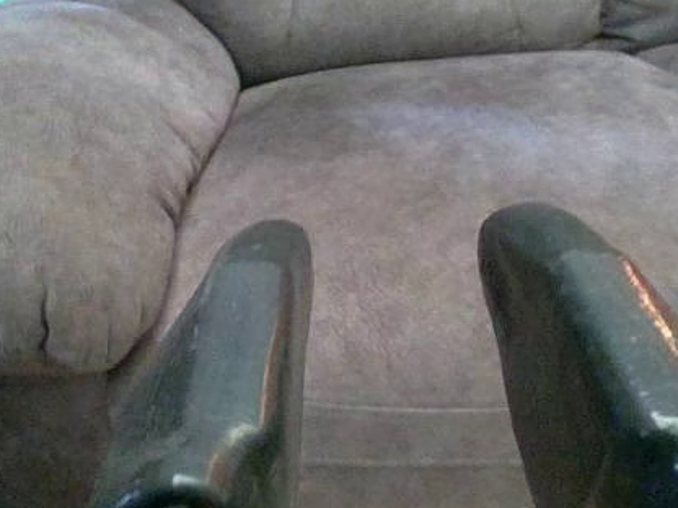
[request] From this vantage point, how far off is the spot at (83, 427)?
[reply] 40.7 cm.
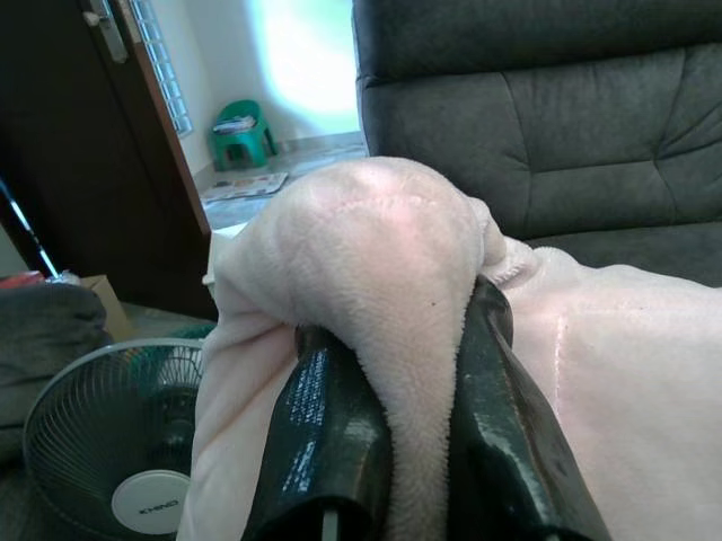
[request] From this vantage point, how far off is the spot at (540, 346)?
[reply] 10.2 cm.
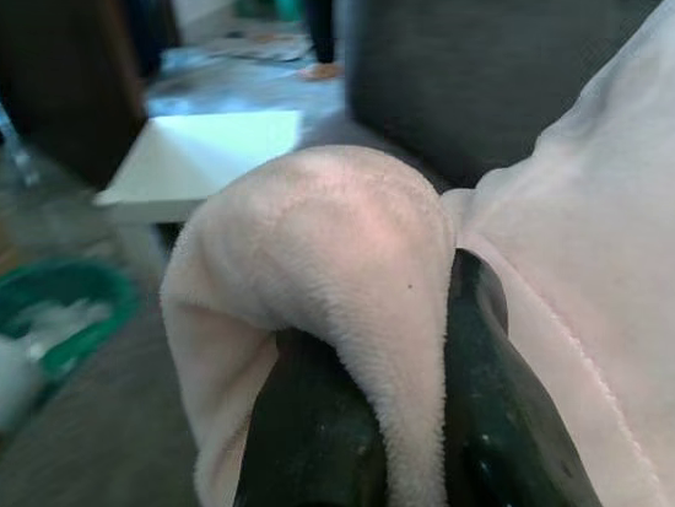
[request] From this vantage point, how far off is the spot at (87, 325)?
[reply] 85.3 cm.
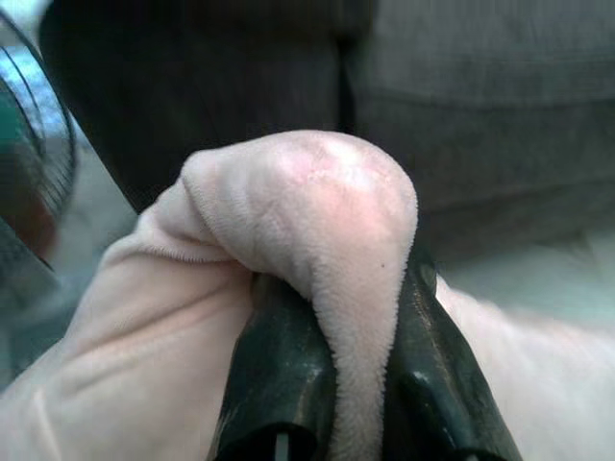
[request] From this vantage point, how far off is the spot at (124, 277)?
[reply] 10.2 cm.
